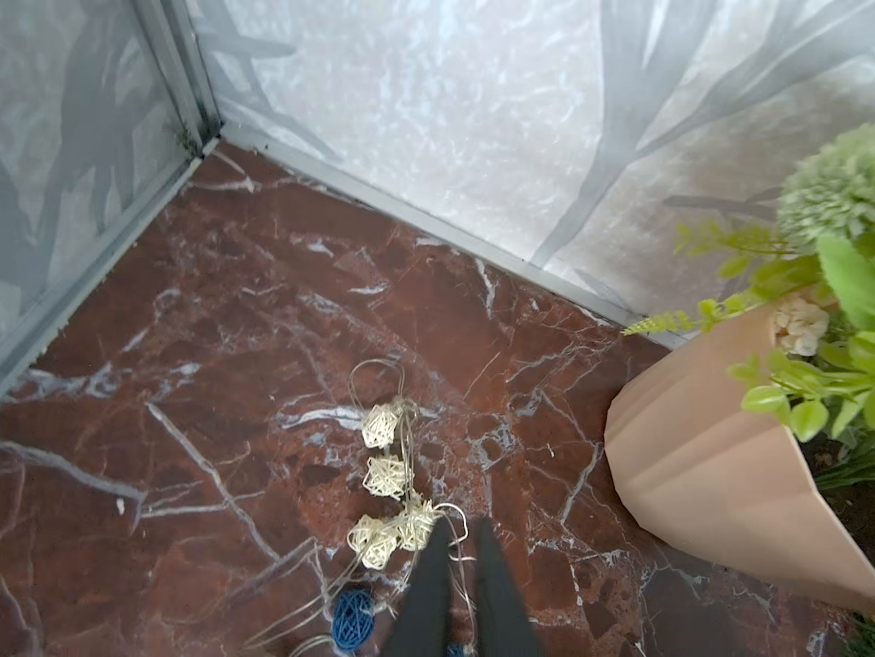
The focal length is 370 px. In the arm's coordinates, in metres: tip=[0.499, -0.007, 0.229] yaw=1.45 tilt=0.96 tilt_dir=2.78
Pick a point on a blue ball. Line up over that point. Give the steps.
Blue ball: at (353, 612)
Spot straight below the gripper: (375, 523)
Offset right in the image ≈ -0.009 m
Offset up in the image ≈ -0.049 m
Image right, in the arm's axes = (cos(yaw), sin(yaw)) = (cos(1.45), sin(1.45)) = (0.121, 0.993)
Image up, in the arm's axes = (-sin(yaw), cos(yaw)) = (-0.993, 0.121)
Move = offset right × image right + offset up × image up = -0.009 × (0.121, 0.993) + (-0.049) × (-0.993, 0.121) = (0.048, -0.015) m
New position = tip + move = (0.499, -0.007) + (0.048, -0.015) = (0.547, -0.022) m
Length of the move = √(0.048² + (-0.015)²) = 0.050 m
Lined up to begin with (within 0.02 m)? 0.050 ≥ 0.02, so no
